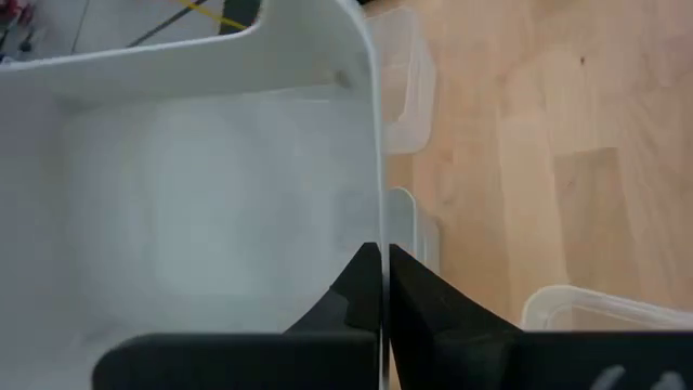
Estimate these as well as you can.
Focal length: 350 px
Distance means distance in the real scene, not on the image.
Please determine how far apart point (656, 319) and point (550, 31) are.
around 27.3 cm
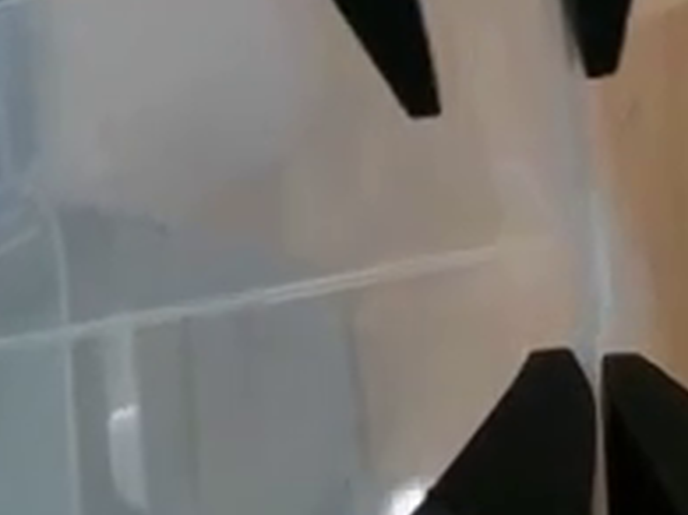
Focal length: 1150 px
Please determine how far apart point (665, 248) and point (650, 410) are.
around 26.0 cm
